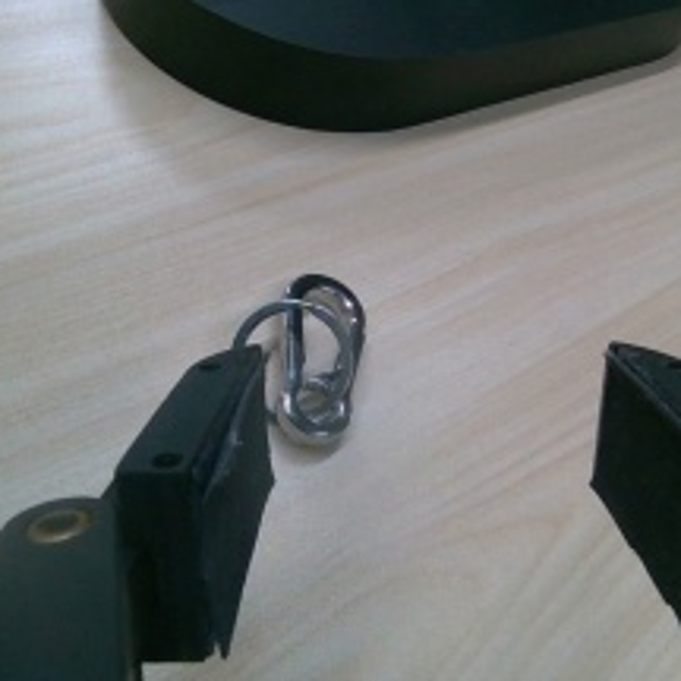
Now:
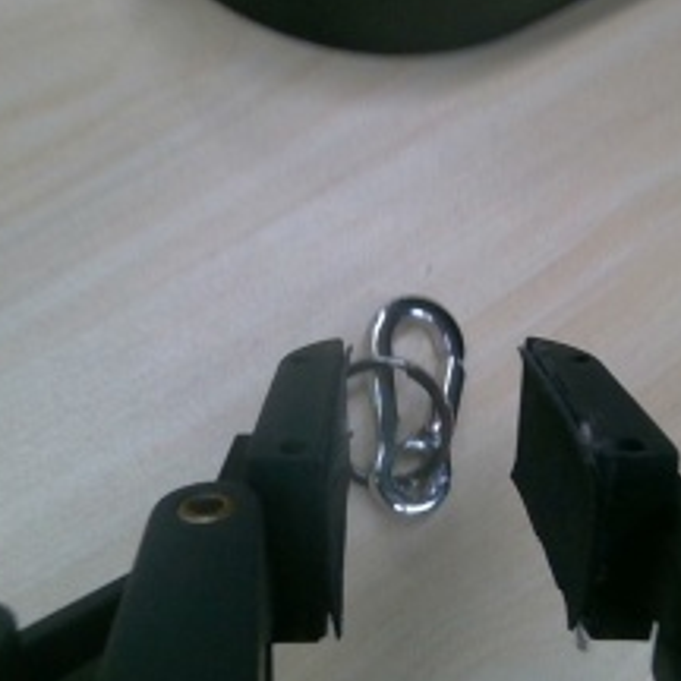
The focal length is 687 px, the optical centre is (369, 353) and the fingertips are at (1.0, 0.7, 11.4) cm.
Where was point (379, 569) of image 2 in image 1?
[289, 493]
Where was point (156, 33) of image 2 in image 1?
[126, 93]
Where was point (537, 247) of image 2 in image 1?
[428, 263]
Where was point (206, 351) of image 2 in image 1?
[133, 309]
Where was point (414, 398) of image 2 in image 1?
[322, 340]
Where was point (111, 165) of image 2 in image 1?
[76, 170]
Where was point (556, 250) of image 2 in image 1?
[444, 266]
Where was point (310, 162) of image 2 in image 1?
[243, 186]
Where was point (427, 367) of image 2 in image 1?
[334, 315]
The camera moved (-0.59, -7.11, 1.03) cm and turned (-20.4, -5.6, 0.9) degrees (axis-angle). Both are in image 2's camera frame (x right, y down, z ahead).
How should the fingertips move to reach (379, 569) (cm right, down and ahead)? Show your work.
Same point in image 1: (289, 493)
Lens distortion: small
Corrected for the turn = (289, 493) rotated by (20.4, 5.6, -0.9) degrees = (358, 246)
Disparity in y = 246 - 569 = -323 px
Pixels from centre = 246 - 353 = -107 px
Depth = (focal length * move down - pixels from centre * move ahead) / disparity = (687 * (-7.11) - (-107) * 1.03) / (-323) = (-4884.57 - (-110.21)) / (-323) = -4774.36 / (-323) = 14.8 cm
Right of the camera = (x - centre x) * depth / focal length = (379 - 369) * 14.8 / 687 = 0.2 cm
Down from the camera = (y - centre y) * depth / focal length = (569 - 353) * 14.8 / 687 = 4.7 cm
From the fingertips = (right, down, depth) - fingertips = (0.2, 4.7, 14.8) - (1.0, 0.7, 11.4) = (-0.8, 4.0, 3.4) cm
Between the fingers? no
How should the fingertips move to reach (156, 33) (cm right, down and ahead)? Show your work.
Same point in image 1: (126, 93)
Lens distortion: small
Corrected for the turn = (126, 93) rotated by (20.4, 5.6, -0.9) degrees = (146, -226)
Disparity in y = -226 - 33 = -259 px
Pixels from centre = -226 - 353 = -579 px
Depth = (focal length * move down - pixels from centre * move ahead) / disparity = (687 * (-7.11) - (-579) * 1.03) / (-259) = (-4884.57 - (-596.37)) / (-259) = -4288.2 / (-259) = 16.6 cm
Right of the camera = (x - centre x) * depth / focal length = (156 - 369) * 16.6 / 687 = -5.1 cm
Down from the camera = (y - centre y) * depth / focal length = (33 - 353) * 16.6 / 687 = -7.7 cm
From the fingertips = (right, down, depth) - fingertips = (-5.1, -7.7, 16.6) - (1.0, 0.7, 11.4) = (-6.1, -8.4, 5.2) cm
Between the fingers? no
